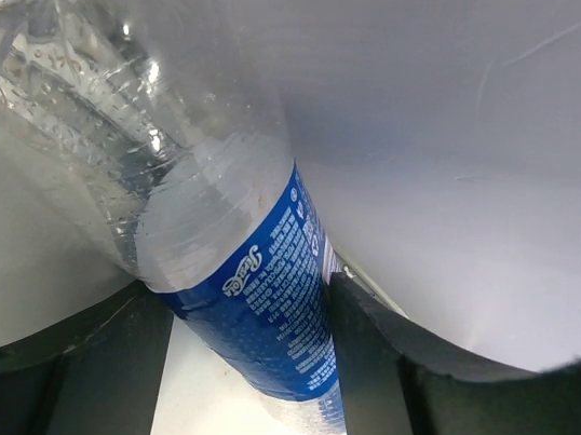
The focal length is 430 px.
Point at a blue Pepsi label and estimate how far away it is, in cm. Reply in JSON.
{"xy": [258, 311], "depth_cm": 11.4}
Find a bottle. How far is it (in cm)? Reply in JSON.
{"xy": [184, 170], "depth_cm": 9.5}
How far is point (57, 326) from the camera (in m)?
0.093
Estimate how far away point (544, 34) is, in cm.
8.8
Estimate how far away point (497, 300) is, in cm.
24.2
